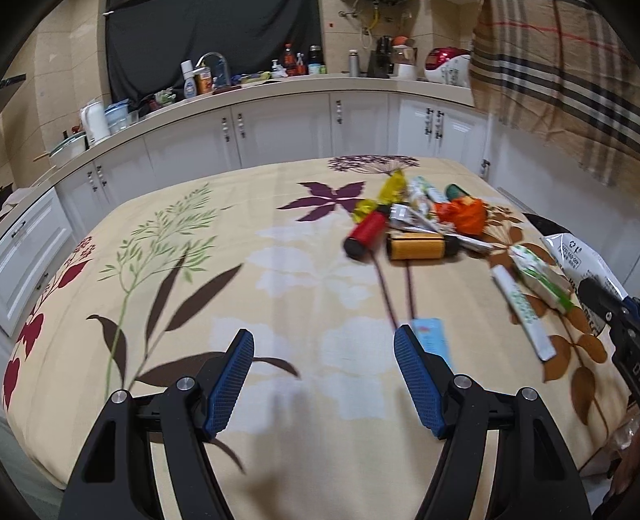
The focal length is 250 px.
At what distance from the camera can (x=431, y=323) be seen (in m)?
0.162

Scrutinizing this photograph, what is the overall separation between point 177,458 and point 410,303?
17.7 cm

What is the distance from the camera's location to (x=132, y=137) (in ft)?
2.631

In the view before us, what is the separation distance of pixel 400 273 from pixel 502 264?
0.374 feet

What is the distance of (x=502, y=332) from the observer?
0.148 m

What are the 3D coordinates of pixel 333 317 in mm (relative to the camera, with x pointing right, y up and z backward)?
(10, -41, -177)

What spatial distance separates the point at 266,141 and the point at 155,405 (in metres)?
1.143

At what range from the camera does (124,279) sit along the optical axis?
0.224m

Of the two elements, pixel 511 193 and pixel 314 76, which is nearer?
pixel 511 193

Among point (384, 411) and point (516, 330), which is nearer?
point (384, 411)

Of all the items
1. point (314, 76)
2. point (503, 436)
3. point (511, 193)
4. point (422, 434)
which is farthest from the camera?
point (314, 76)

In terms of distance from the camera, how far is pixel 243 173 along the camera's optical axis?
0.429 meters

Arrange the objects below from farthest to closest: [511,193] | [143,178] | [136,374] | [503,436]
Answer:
1. [143,178]
2. [511,193]
3. [136,374]
4. [503,436]

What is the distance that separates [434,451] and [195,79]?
1.837m

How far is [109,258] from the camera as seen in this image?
262 millimetres

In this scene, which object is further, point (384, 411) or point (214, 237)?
point (214, 237)

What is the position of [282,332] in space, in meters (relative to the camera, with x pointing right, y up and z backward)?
(-0.026, -0.051, -0.170)

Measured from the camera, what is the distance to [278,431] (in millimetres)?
115

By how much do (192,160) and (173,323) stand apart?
1057 millimetres

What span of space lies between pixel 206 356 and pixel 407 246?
0.595ft

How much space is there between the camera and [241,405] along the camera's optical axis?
0.128 meters

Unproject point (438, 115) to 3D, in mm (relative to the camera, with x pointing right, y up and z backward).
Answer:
(449, 558, -767)

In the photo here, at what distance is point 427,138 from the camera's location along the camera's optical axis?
90.2cm
